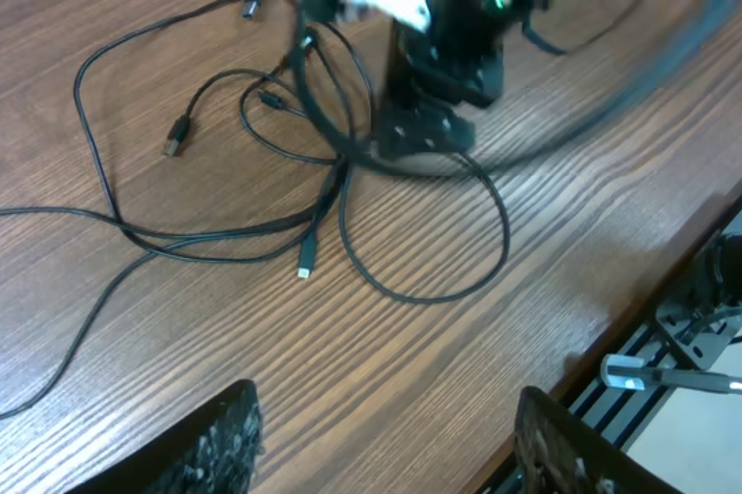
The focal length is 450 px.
From the viewpoint of this photo, the small plug at pixel (177, 135) is 0.342 m away.
To line the gripper up with the small plug at pixel (177, 135), it needs to move 0.166 m left.
